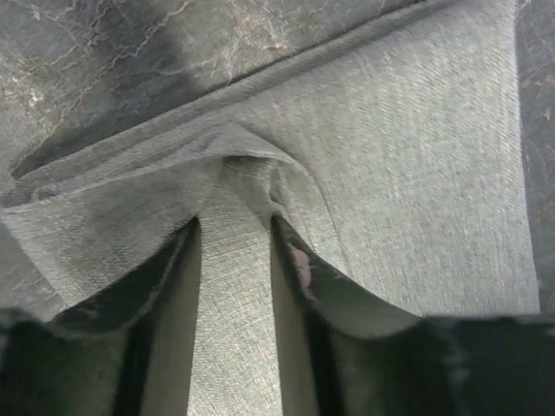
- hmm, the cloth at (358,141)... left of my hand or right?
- To bring the tool in line with the cloth at (358,141), nudge it right.
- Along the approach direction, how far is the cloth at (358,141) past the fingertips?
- Along the gripper's pointing direction, the cloth at (358,141) lies ahead of the fingertips by 24mm.
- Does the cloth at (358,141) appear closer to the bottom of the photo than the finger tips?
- No.
